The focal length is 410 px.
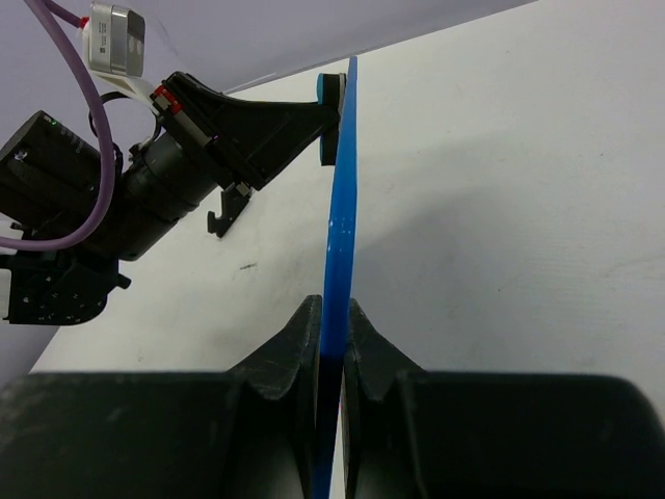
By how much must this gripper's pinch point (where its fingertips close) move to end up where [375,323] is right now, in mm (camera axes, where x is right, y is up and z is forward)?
(44, -50, 222)

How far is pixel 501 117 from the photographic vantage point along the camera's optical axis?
0.43m

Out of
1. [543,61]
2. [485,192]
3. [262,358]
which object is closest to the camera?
[262,358]

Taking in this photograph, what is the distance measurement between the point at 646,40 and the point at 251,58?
2.271ft

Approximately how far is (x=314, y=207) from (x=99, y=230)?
26.5cm

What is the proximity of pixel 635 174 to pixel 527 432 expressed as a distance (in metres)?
0.37

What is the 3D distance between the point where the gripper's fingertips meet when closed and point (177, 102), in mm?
203

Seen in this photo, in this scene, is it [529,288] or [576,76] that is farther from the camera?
[576,76]

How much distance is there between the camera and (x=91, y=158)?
287 millimetres

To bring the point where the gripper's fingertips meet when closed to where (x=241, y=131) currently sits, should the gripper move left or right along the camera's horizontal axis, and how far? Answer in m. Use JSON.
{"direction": "left", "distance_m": 0.062}

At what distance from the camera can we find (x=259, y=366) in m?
0.08

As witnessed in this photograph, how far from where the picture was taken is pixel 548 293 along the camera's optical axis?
0.30m

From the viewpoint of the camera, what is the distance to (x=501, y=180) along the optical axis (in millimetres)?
386

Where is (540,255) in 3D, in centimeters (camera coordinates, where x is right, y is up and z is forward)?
(16.8, -0.6, 32.4)

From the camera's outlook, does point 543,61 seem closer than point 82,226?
No

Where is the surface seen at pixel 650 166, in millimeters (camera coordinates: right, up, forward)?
(251, 64, 316)

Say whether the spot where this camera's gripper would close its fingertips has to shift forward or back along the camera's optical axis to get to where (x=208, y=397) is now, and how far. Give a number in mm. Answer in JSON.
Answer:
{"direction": "back", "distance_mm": 117}

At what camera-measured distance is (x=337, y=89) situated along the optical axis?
305mm

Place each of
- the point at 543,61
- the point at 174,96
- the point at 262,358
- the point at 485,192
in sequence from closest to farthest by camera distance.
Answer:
the point at 262,358 → the point at 174,96 → the point at 485,192 → the point at 543,61

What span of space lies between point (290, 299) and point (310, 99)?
1.281 ft

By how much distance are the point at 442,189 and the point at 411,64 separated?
0.849 feet

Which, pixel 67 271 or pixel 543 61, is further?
pixel 543 61

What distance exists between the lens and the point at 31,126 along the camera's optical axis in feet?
0.86

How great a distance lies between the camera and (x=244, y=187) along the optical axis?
1.020 feet

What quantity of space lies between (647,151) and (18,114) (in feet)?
2.94

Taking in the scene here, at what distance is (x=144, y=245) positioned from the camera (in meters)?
0.33

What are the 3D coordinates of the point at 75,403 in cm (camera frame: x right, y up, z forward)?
(-2.0, -1.2, 3.2)
